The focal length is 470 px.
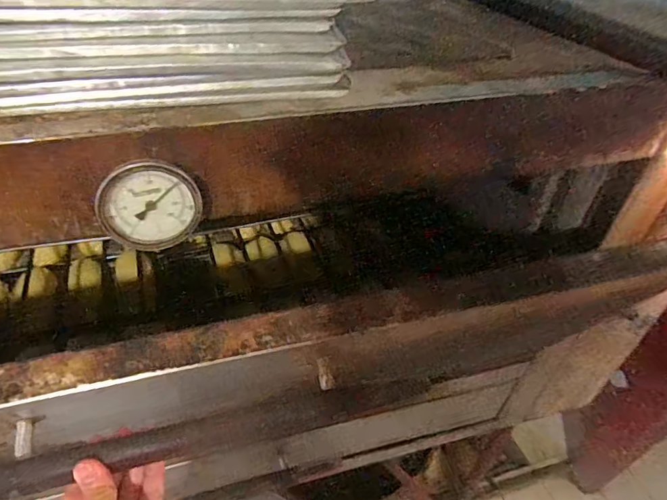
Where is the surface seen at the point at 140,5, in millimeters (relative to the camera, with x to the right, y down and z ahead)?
(-146, -185, 346)

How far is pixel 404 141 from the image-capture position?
2.763 ft

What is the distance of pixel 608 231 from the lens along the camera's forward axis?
69.5 cm

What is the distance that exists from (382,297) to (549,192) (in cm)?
37.0

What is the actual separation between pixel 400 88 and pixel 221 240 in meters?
0.52

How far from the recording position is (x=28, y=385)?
0.33 m

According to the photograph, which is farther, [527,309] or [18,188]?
[527,309]

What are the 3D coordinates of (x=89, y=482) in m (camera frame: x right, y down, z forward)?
(-0.181, 0.172, 0.336)

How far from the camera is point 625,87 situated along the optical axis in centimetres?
56.7

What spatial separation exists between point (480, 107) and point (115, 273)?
2.225 feet

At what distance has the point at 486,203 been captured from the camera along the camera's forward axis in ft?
2.61

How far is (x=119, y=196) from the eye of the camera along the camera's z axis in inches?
14.42

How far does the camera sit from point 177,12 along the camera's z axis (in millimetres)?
354

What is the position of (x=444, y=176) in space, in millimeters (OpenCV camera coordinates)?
(188, -126, 830)

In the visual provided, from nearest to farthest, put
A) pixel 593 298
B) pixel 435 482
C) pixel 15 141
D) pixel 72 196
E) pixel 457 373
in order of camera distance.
pixel 15 141 < pixel 72 196 < pixel 593 298 < pixel 457 373 < pixel 435 482

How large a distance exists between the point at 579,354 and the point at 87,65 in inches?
36.21

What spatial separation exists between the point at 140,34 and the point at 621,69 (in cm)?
51.3

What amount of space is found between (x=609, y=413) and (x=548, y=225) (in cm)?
103.1

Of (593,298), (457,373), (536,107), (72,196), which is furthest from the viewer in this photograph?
(457,373)

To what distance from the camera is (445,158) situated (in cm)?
81.4

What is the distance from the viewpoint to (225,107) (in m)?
0.40

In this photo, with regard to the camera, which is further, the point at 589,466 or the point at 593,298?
the point at 589,466

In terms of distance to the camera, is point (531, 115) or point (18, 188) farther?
point (531, 115)
